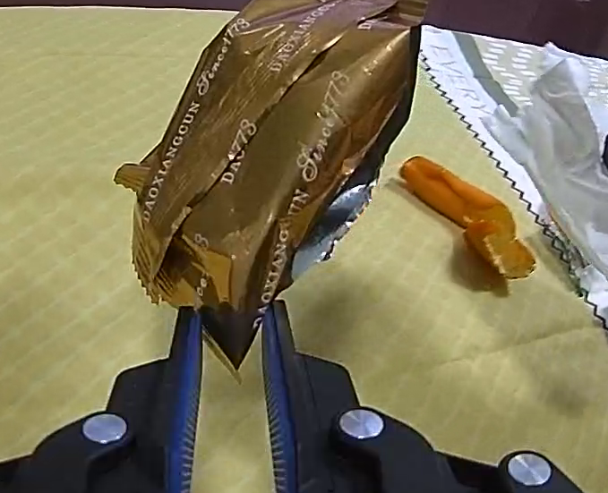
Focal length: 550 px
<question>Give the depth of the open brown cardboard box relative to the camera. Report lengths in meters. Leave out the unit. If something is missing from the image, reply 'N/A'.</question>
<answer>N/A</answer>
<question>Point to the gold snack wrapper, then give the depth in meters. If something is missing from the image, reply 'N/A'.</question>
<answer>[280, 151], 0.116 metres</answer>
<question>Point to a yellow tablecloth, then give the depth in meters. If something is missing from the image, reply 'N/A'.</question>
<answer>[5, 174], 0.224 metres</answer>
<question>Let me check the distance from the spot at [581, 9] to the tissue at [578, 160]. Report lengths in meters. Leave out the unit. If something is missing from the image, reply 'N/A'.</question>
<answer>1.371</answer>
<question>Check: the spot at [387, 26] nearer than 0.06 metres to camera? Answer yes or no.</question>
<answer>no</answer>
